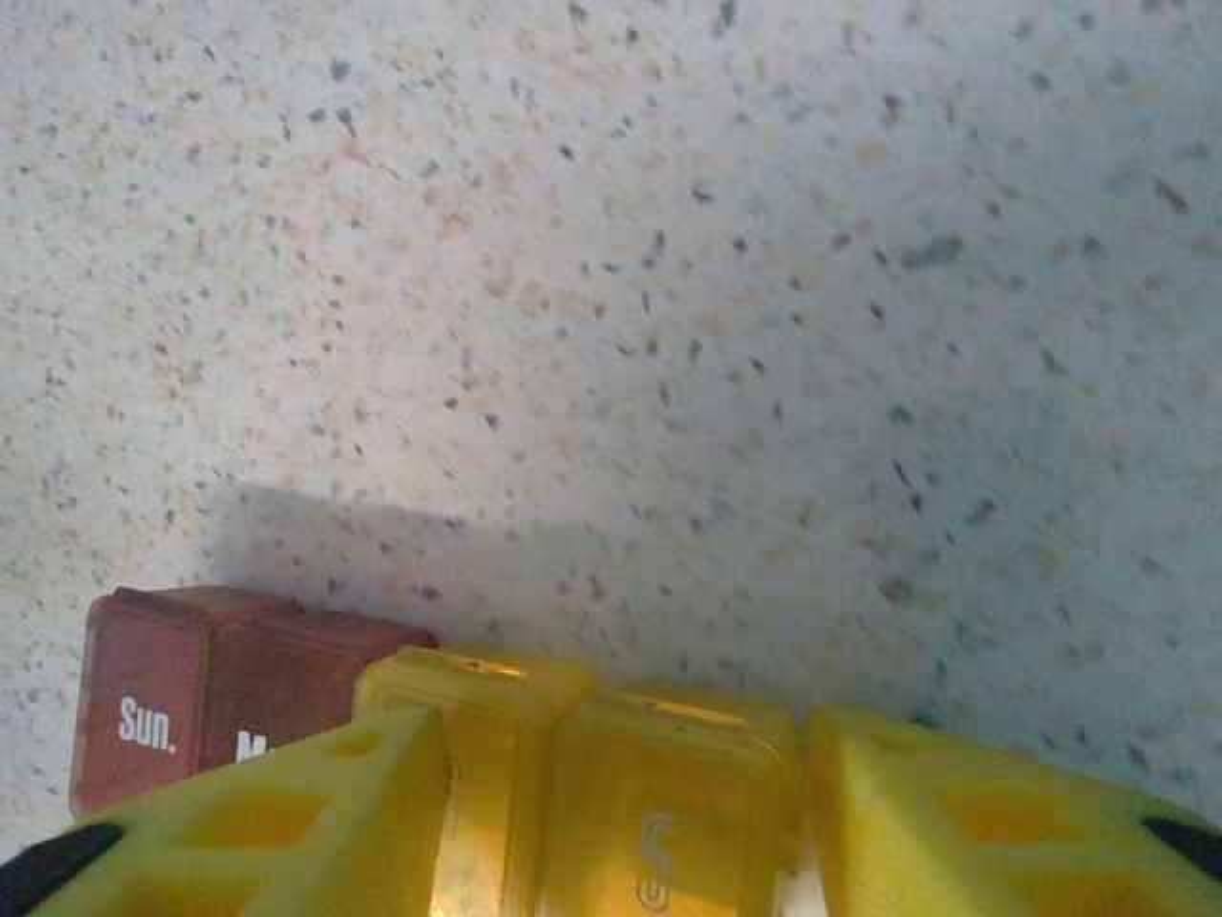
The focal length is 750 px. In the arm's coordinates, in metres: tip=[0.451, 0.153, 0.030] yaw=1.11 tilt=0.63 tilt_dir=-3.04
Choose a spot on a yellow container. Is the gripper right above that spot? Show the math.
Yellow container: at (676, 782)
Spot straight below the gripper: (624, 743)
Gap right in the image ≈ 0.008 m
Gap up in the image ≈ -0.002 m
Image right, in the arm's axes = (cos(yaw), sin(yaw)) = (cos(1.11), sin(1.11)) = (0.445, 0.896)
Image up, in the arm's axes = (-sin(yaw), cos(yaw)) = (-0.896, 0.445)
Move = gap right × image right + gap up × image up = 0.008 × (0.445, 0.896) + (-0.002) × (-0.896, 0.445) = (0.005, 0.006) m
New position = tip + move = (0.451, 0.153) + (0.005, 0.006) = (0.456, 0.159) m
Length of the move = √(0.005² + 0.006²) = 0.008 m
Lined up (within 0.02 m)? 0.008 < 0.02, so yes
